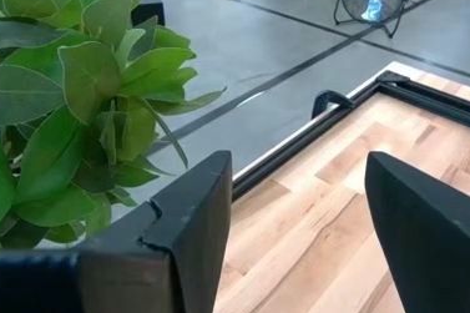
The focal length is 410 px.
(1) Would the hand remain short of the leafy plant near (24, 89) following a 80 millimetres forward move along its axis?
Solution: No.
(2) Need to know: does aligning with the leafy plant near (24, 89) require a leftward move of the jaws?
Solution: Yes.
